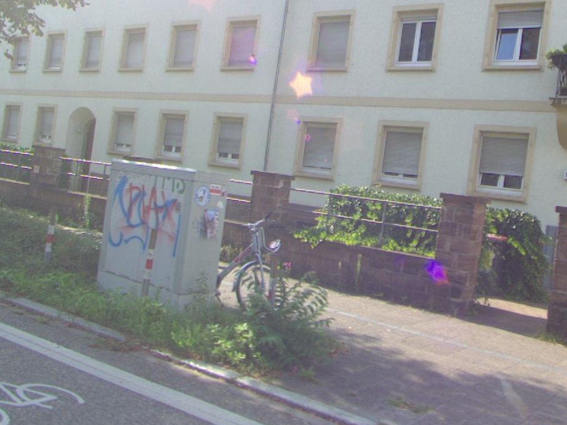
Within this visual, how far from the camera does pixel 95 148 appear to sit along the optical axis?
24449mm

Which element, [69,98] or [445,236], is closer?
[445,236]

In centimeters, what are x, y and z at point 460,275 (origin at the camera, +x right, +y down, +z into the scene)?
(245, 84, 838)

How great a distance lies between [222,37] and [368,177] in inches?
290

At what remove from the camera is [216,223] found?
6598mm

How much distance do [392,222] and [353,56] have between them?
851 centimetres

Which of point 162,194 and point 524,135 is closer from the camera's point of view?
point 162,194

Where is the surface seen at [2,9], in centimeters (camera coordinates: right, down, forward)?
(-416, -293, 962)

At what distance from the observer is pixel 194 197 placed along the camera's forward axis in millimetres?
6378

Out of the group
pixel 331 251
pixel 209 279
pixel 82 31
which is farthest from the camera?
pixel 82 31

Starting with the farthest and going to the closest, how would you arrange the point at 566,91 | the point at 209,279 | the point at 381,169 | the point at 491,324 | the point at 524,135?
the point at 381,169 > the point at 524,135 > the point at 566,91 > the point at 491,324 > the point at 209,279

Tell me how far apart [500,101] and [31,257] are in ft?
35.3

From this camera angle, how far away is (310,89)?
704 inches

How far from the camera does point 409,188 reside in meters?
15.6

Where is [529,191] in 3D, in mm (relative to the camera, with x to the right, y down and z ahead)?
(5640, -452, 13695)

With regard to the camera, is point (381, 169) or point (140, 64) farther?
point (140, 64)

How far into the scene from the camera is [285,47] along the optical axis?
18.6 metres

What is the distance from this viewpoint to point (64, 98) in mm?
26002

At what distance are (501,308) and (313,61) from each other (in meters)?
10.4

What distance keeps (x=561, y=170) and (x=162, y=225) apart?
1003cm

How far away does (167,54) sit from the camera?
72.5ft

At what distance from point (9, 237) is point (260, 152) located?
36.8 feet

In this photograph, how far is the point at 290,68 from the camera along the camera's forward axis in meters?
18.5
